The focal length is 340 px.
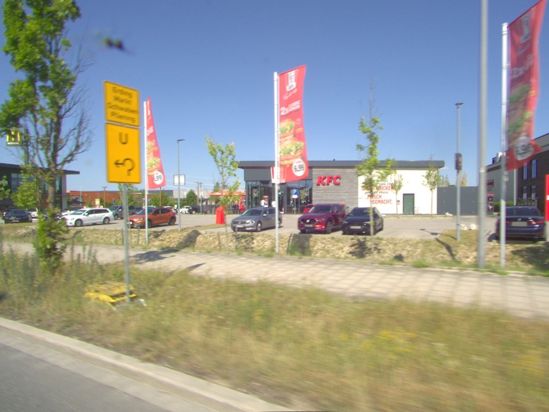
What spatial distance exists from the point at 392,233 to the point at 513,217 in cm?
634

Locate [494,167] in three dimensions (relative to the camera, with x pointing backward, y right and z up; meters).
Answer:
(-49.60, 33.78, 5.71)

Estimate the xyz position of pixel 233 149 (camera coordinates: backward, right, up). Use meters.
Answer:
(-16.26, -1.91, 2.56)

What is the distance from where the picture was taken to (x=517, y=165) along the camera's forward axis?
28.1 feet

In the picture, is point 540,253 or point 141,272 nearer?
point 141,272

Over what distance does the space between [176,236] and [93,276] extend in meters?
15.0

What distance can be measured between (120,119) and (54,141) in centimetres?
224

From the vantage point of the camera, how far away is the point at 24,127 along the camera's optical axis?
647 centimetres

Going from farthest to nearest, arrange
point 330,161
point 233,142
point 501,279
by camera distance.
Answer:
point 330,161 → point 233,142 → point 501,279

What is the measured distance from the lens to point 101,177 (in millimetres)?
5335

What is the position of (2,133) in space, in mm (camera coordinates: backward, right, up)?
(-6496, -4922, 1268)

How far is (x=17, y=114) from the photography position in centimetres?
630

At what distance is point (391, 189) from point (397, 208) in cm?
233

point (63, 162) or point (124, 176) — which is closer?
point (124, 176)

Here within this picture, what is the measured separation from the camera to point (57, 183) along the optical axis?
6.94 meters

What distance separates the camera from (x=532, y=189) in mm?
37894

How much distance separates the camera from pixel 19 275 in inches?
228

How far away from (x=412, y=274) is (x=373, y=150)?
6317 mm

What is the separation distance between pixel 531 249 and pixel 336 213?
976 centimetres

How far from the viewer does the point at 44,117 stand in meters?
6.69

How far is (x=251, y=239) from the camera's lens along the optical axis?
18.9 m

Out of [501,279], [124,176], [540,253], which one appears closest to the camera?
[124,176]
